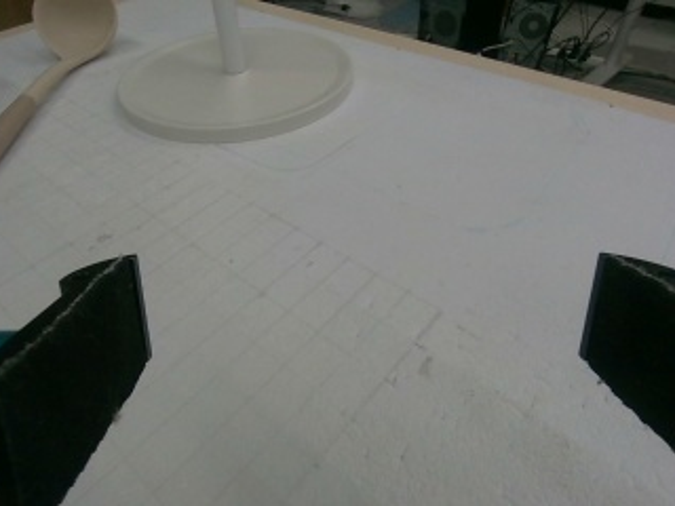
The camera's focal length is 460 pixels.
What distance separates the spot at x=7, y=247 from the camera? -> Roughly 26.1cm
The spot at x=477, y=439 nearer to the lens than the spot at x=363, y=218? (yes/no) -> Yes
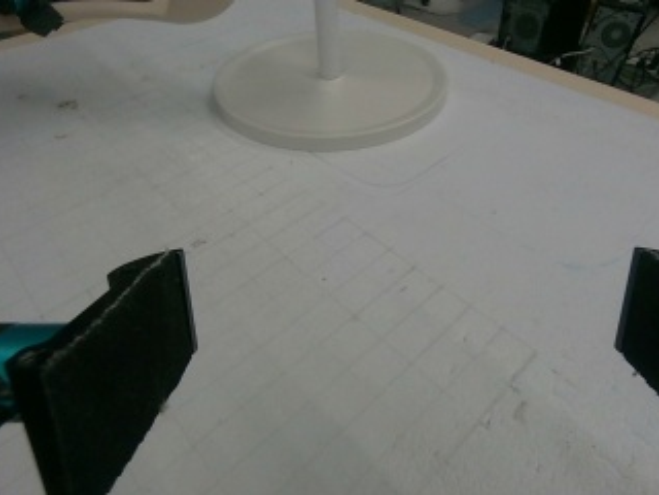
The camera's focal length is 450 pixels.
What distance separates the spot at x=491, y=174 from the camera? -> Roughly 31.0cm
The spot at x=585, y=93 nearer to the lens than the spot at x=256, y=254? (yes/no) -> No
